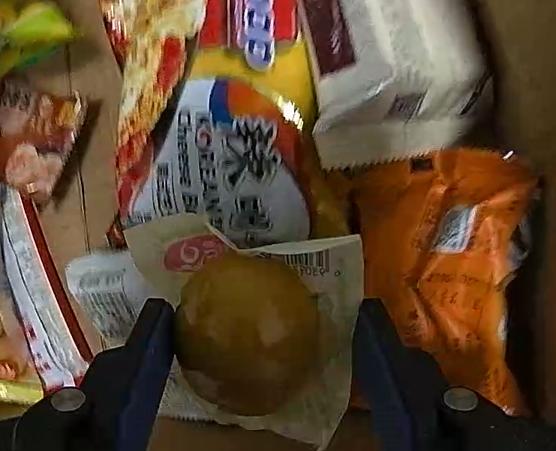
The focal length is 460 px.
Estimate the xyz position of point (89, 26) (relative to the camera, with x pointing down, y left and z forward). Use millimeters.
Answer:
(-104, 99, 213)

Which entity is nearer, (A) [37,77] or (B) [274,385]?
(B) [274,385]

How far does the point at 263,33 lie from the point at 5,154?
16.4 centimetres

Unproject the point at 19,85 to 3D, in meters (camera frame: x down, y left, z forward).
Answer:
(-0.075, 0.143, 0.219)

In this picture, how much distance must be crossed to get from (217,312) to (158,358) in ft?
0.062

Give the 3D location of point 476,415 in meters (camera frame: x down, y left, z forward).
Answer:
(0.034, -0.035, 0.071)

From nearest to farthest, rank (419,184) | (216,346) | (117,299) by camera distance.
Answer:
(216,346) → (419,184) → (117,299)

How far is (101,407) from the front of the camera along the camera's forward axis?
0.075 metres

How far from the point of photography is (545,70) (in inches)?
3.67

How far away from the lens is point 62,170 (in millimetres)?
224

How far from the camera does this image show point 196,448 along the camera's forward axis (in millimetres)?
172

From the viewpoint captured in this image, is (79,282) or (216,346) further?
(79,282)

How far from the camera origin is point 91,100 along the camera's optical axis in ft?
0.713

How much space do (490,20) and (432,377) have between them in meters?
0.105

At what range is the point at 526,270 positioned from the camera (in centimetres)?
12.7

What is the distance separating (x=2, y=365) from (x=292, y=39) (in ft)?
0.733

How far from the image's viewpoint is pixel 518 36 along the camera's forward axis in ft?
0.340

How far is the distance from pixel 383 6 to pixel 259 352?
0.101m

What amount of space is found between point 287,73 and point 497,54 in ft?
0.222

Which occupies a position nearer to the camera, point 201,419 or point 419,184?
point 419,184

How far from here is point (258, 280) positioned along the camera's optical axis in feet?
0.379

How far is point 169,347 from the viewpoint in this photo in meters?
0.113

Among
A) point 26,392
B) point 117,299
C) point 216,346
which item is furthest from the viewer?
point 26,392
